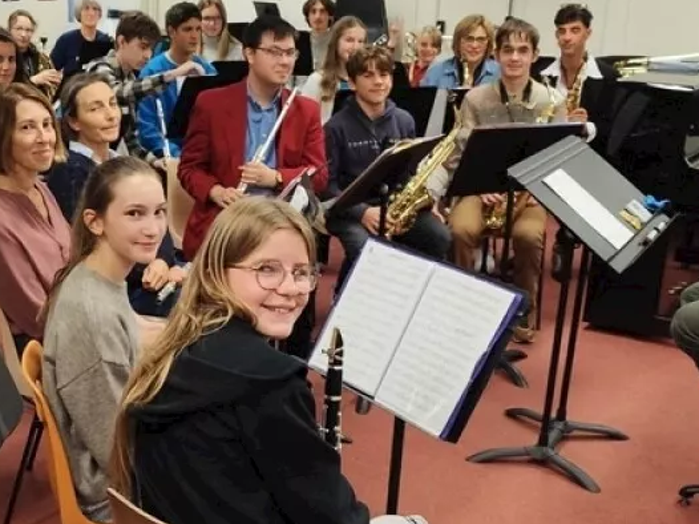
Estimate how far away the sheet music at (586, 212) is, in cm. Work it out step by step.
Edges: (551, 173), (627, 243)
Real size ~ 34.0 cm
Size in the image = sqrt((627 - 551)**2 + (243 - 173)**2) = 103 px
Focal length ~ 1110 px
Distance = focal length * real size / size in the image = 1110 * 34.0 / 103 = 366.4 cm
